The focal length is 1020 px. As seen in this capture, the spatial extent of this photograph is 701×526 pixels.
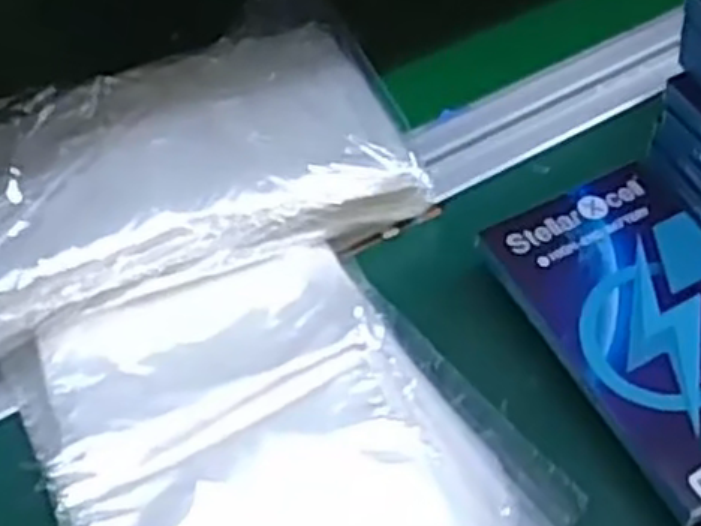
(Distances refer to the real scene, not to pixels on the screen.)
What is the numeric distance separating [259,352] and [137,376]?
42mm

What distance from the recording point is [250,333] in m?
0.378

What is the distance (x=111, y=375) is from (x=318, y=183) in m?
0.104

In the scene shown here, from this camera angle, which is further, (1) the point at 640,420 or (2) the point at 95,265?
(2) the point at 95,265

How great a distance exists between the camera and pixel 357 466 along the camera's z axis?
0.349 m

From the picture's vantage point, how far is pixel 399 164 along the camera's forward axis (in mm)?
418

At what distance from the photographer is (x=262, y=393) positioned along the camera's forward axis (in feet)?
1.203

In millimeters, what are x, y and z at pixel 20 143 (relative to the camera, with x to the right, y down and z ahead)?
(-127, -48, 421)

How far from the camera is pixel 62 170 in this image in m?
0.412

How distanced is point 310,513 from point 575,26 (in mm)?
289

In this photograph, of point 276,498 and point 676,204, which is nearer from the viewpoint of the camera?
point 276,498

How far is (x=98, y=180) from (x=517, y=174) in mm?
173

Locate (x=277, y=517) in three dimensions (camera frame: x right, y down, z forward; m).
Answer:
(-0.022, 0.081, 0.342)

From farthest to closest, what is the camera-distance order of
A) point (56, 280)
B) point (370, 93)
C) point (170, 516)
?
point (370, 93)
point (56, 280)
point (170, 516)

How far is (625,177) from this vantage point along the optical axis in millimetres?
402

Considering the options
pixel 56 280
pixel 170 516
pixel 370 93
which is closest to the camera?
pixel 170 516

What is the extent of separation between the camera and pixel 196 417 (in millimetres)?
363

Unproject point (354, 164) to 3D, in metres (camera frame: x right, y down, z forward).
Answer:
(0.002, -0.040, 0.416)

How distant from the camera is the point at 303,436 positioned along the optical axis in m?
0.354

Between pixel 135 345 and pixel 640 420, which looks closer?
pixel 640 420

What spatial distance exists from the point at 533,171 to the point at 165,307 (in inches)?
6.50

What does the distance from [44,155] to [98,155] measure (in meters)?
0.020

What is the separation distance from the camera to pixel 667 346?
0.354m
